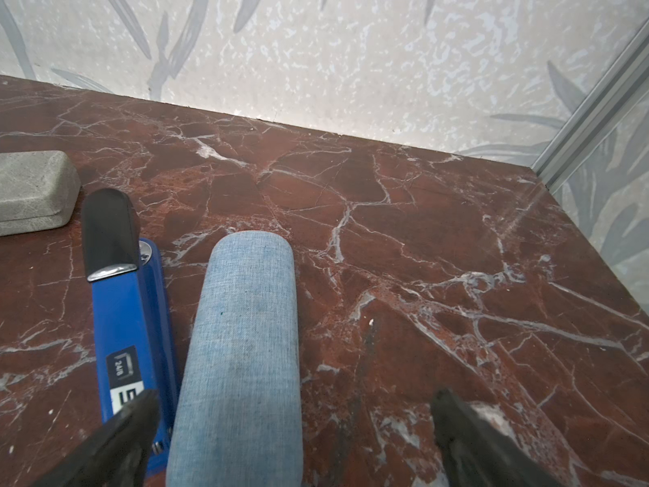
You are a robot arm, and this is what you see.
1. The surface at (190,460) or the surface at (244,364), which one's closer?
The surface at (190,460)
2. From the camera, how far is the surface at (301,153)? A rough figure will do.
0.35 m
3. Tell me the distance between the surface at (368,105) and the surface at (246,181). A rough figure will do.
0.23 m
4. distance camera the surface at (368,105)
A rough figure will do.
0.42 m
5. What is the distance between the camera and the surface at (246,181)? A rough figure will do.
0.29 m
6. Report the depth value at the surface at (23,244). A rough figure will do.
0.19 m
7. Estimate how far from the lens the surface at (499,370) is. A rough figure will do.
0.21 m
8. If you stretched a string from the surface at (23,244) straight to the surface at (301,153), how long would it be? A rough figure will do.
0.28 m
